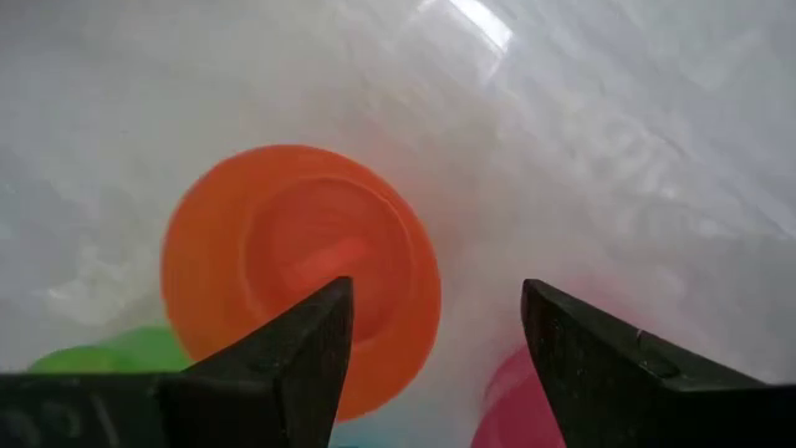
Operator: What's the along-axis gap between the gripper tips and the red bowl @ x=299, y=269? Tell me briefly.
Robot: About 10.0 centimetres along the axis.
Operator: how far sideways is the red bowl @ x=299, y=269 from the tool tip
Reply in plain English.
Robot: 6.7 centimetres to the left to line up with the red bowl @ x=299, y=269.
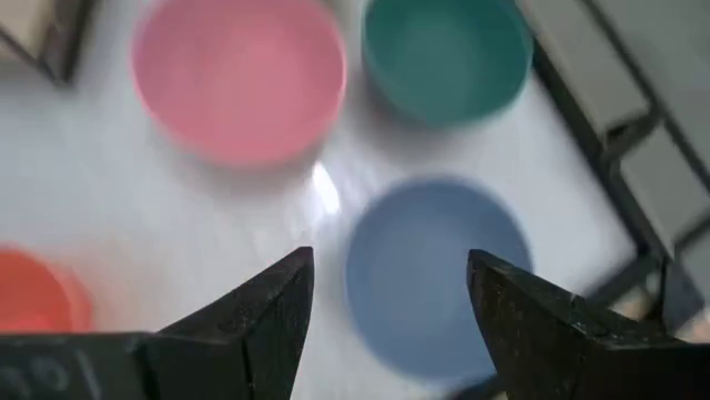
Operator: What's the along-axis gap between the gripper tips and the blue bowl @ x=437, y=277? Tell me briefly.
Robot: About 18.7 centimetres along the axis.
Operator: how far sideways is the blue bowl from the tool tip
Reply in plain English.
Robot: 6.1 centimetres to the right to line up with the blue bowl.
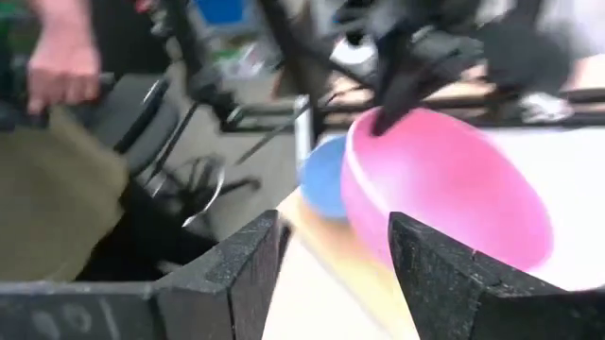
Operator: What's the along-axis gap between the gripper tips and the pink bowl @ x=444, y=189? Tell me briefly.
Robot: About 14.2 centimetres along the axis.
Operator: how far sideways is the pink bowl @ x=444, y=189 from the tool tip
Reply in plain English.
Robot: 10.8 centimetres to the right to line up with the pink bowl @ x=444, y=189.
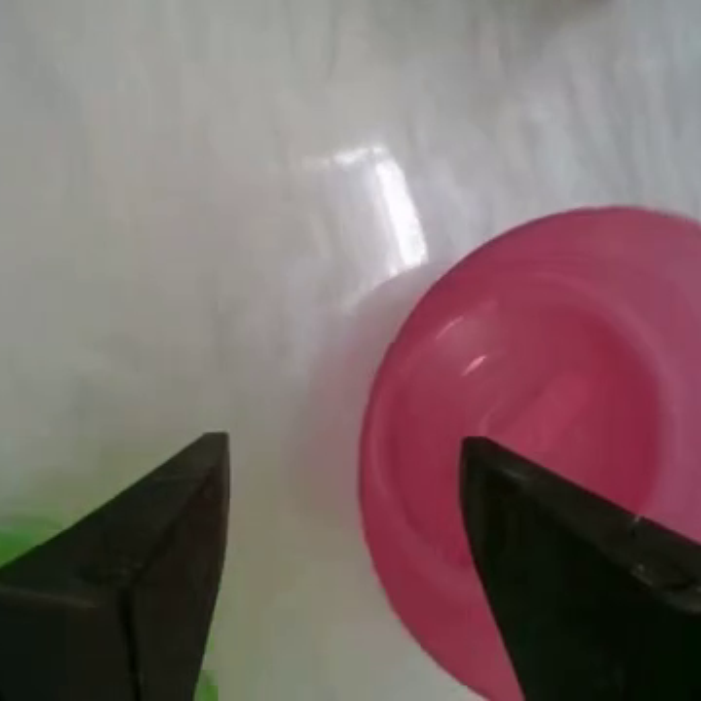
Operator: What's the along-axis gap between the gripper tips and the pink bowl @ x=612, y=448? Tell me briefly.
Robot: About 8.1 centimetres along the axis.
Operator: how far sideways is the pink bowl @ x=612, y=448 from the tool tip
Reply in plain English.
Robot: 9.3 centimetres to the right to line up with the pink bowl @ x=612, y=448.
